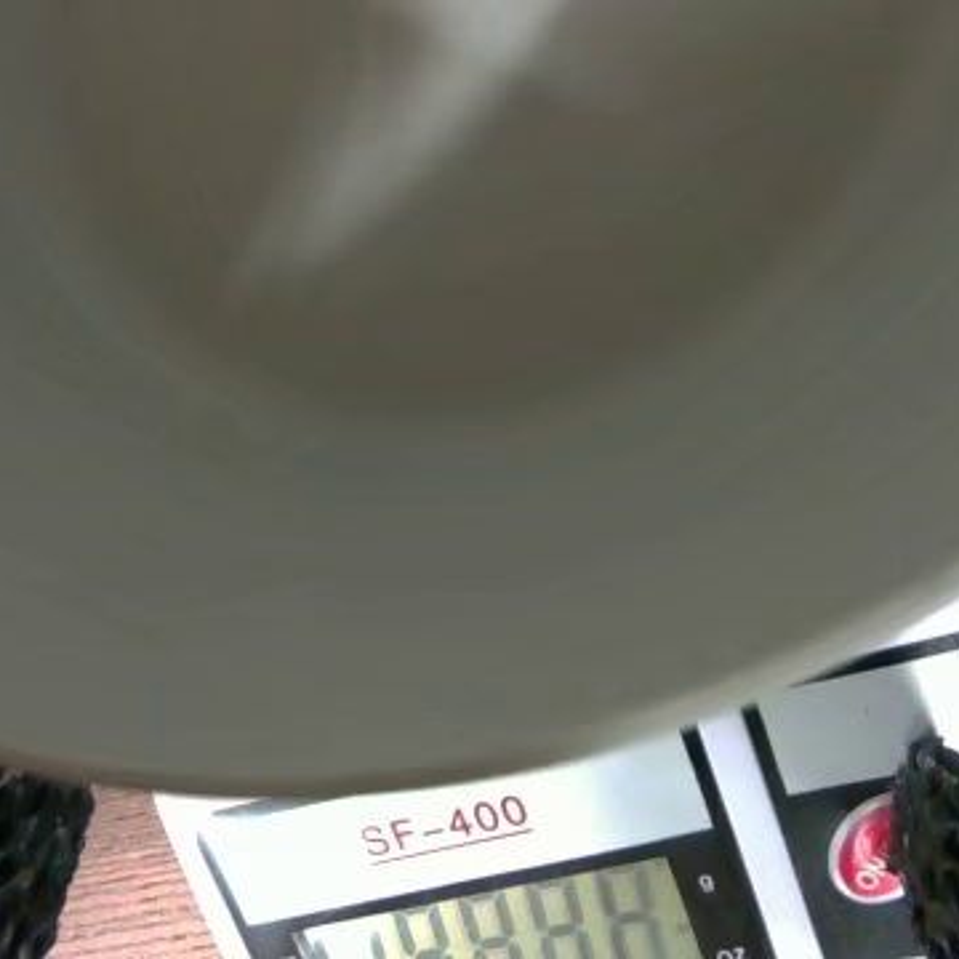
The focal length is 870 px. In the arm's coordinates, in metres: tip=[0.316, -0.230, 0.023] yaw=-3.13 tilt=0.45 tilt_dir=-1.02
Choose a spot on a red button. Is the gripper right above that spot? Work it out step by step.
Red button: at (864, 880)
Going straight down, the gripper lands at: (520, 750)
Error right in the image ≈ 0.041 m
Error up in the image ≈ -0.012 m
Image right, in the arm's axes = (cos(yaw), sin(yaw)) = (cos(-3.13), sin(-3.13)) = (-1.000, -0.012)
Image up, in the arm's axes = (-sin(yaw), cos(yaw)) = (0.012, -1.000)
Move = error right * image right + error up * image up = 0.041 * (-1.000, -0.012) + (-0.012) * (0.012, -1.000) = (-0.041, 0.012) m
Target = tip + move = (0.316, -0.230) + (-0.041, 0.012) = (0.275, -0.218) m
Distance to move = sqrt((-0.041)^2 + 0.012^2) = 0.043 m
Lined up (within 0.02 m)? 0.043 >= 0.02, so no
